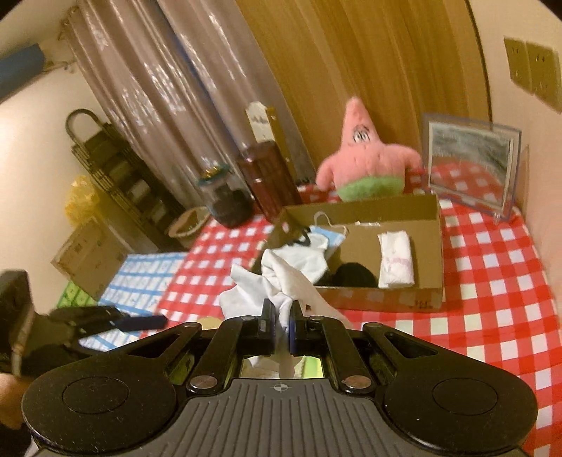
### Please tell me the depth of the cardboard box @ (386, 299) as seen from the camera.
35.4 cm

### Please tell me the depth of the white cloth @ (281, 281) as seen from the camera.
15.1 cm

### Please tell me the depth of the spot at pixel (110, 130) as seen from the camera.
188.2 cm

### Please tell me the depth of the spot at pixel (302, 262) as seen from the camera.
43.6 cm

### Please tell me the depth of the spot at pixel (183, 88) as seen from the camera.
143.4 cm

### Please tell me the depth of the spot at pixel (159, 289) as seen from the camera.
119.6 cm

